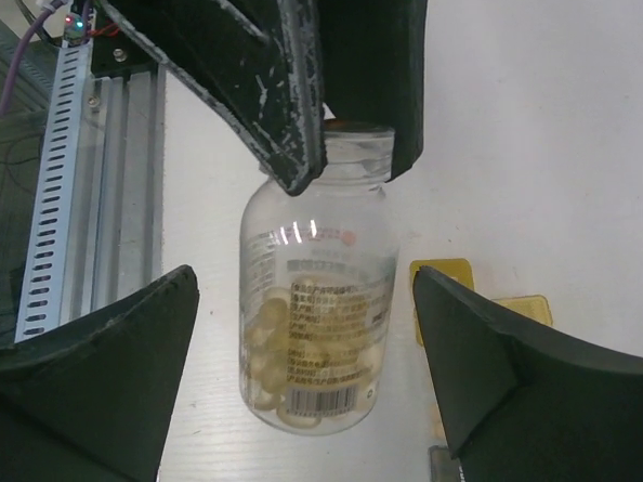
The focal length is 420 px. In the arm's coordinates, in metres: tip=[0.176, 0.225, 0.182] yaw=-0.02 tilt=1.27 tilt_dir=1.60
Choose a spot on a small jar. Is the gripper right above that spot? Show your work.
Small jar: pixel (319, 249)
Spot straight below the gripper: (306, 274)
Offset right in the image ≈ 0.009 m
Offset up in the image ≈ -0.003 m
Image right, in the arm's axes = (cos(yaw), sin(yaw)) = (cos(-0.02), sin(-0.02)) = (1.000, -0.020)
Image up, in the arm's axes = (-sin(yaw), cos(yaw)) = (0.020, 1.000)
Move = offset right * image right + offset up * image up = 0.009 * (1.000, -0.020) + (-0.003) * (0.020, 1.000) = (0.009, -0.003) m
New position = tip + move = (0.176, 0.225) + (0.009, -0.003) = (0.185, 0.222) m
Length of the move = sqrt(0.009^2 + (-0.003)^2) = 0.009 m
Lined up (within 0.02 m)? 0.009 < 0.02, so yes
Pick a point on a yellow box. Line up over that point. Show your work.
Yellow box: pixel (456, 268)
Spot straight below the gripper: (306, 274)
Offset right in the image ≈ 0.081 m
Offset up in the image ≈ 0.042 m
Image right, in the arm's axes = (cos(yaw), sin(yaw)) = (cos(-0.02), sin(-0.02)) = (1.000, -0.020)
Image up, in the arm's axes = (-sin(yaw), cos(yaw)) = (0.020, 1.000)
Move = offset right * image right + offset up * image up = 0.081 * (1.000, -0.020) + 0.042 * (0.020, 1.000) = (0.082, 0.040) m
New position = tip + move = (0.176, 0.225) + (0.082, 0.040) = (0.258, 0.265) m
Length of the move = sqrt(0.082^2 + 0.040^2) = 0.091 m
Lined up already (within 0.02 m)? 0.091 >= 0.02, so no
